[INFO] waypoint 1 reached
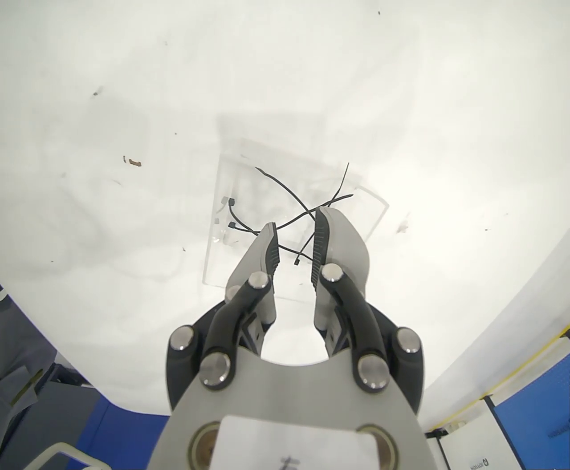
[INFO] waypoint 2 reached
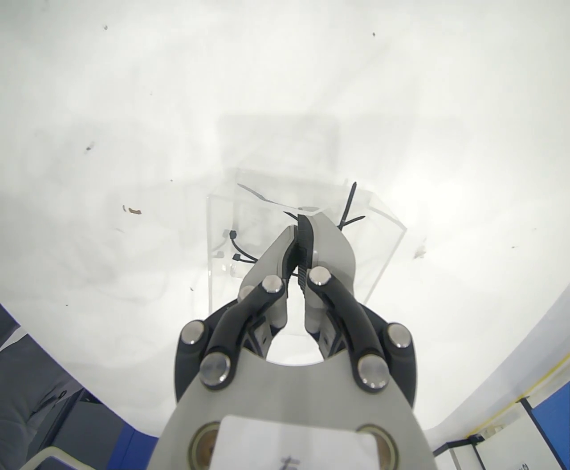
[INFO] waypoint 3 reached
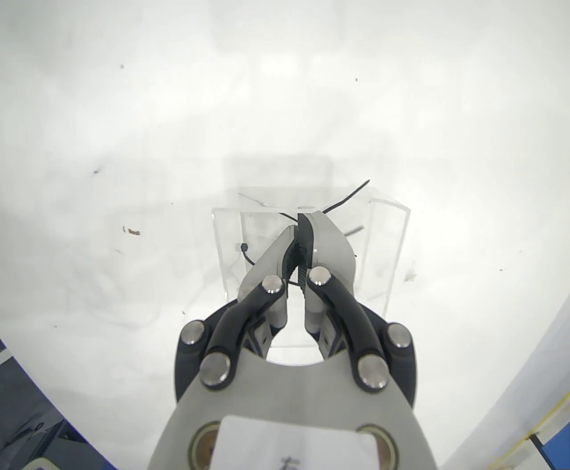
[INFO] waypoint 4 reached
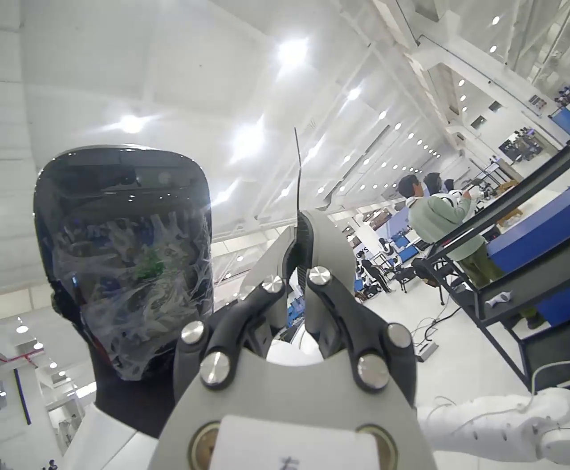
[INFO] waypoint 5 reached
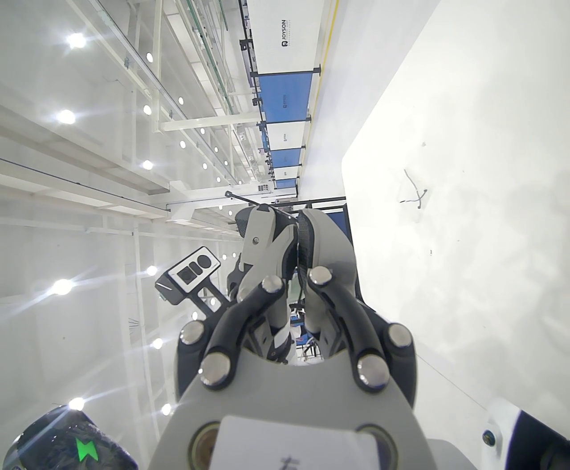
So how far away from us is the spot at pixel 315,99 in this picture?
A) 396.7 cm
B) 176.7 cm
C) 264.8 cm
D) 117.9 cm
A)
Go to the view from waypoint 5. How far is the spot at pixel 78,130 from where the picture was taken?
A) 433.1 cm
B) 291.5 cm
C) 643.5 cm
B)
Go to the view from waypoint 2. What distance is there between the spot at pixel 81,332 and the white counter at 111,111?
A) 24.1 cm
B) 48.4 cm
A)
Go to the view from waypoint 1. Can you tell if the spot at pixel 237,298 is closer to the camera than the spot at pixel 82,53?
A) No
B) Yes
B)
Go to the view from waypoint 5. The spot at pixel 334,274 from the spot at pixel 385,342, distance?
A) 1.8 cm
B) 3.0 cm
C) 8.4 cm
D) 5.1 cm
B)
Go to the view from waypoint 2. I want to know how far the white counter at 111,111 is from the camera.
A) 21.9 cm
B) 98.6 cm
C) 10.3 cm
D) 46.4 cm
C)
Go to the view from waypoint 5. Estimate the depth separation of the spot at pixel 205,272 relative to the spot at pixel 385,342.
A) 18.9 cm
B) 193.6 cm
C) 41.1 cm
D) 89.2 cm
A)
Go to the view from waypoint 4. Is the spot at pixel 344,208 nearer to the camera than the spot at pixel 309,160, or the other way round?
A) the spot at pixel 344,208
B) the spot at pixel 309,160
B)
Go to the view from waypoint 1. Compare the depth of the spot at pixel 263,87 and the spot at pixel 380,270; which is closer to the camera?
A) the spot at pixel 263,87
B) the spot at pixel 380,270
A)
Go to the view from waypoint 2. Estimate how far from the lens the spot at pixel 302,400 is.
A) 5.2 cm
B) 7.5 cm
A)
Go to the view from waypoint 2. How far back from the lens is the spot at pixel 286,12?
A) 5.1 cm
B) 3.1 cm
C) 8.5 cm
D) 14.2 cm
C)
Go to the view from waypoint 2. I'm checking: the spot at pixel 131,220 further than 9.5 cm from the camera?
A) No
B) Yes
B)
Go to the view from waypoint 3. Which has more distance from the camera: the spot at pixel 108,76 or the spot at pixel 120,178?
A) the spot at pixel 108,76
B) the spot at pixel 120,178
B)
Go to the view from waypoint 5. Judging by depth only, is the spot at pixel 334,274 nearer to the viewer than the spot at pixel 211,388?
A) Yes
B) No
B)
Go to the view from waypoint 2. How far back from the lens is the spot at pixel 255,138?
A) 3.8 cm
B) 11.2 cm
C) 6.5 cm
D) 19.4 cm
B)
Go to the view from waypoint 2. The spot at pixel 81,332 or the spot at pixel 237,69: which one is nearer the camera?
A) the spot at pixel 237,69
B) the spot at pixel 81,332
A)
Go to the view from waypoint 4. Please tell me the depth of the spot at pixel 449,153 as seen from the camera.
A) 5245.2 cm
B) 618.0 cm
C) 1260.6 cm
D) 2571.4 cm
B)
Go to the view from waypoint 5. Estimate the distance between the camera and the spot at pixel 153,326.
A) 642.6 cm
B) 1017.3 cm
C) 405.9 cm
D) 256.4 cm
C)
